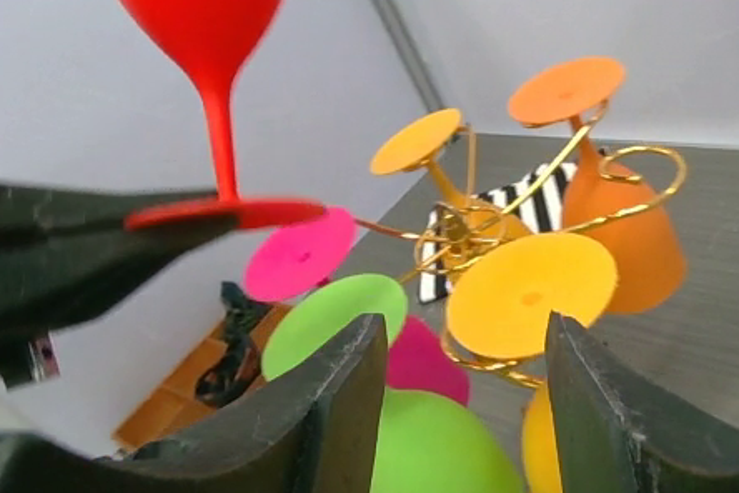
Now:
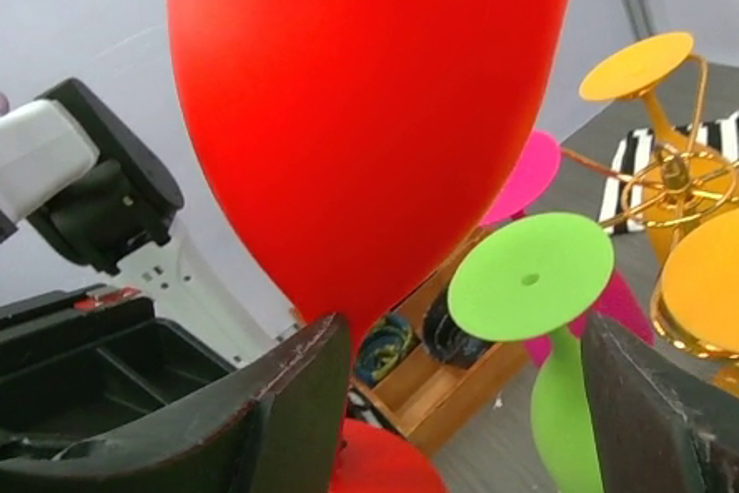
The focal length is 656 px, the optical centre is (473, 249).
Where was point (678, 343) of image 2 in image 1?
[466, 364]
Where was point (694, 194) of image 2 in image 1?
[473, 241]
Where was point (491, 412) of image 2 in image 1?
out of view
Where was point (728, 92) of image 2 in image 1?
[518, 158]
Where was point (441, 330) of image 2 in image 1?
hidden
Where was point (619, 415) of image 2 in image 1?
on the gripper
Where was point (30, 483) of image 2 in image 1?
on the gripper
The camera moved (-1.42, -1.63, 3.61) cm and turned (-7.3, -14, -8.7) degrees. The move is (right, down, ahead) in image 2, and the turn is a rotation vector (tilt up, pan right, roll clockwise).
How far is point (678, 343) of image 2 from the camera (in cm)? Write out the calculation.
Match in image 1: (466, 364)
Lens distortion: small
With the camera's turn undone = (466, 364) rotated by (7.3, 14, 8.7) degrees = (616, 291)
Parallax in x = 616 - 678 = -62 px
Pixels from centre = 616 - 473 = 143 px
Depth = (focal length * move right - pixels from centre * move ahead) / parallax = (656 * (-1.42) - 143 * 3.61) / (-62) = (-931.52 - 516.23) / (-62) = -1447.75 / (-62) = 23.4 cm
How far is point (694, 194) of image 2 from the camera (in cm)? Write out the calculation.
Match in image 1: (473, 241)
Lens distortion: small
With the camera's turn undone = (473, 241) rotated by (7.3, 14, 8.7) degrees = (645, 168)
Parallax in x = 645 - 694 = -49 px
Pixels from centre = 645 - 473 = 172 px
Depth = (focal length * move right - pixels from centre * move ahead) / parallax = (656 * (-1.42) - 172 * 3.61) / (-49) = (-931.52 - 620.92) / (-49) = -1552.44 / (-49) = 31.7 cm
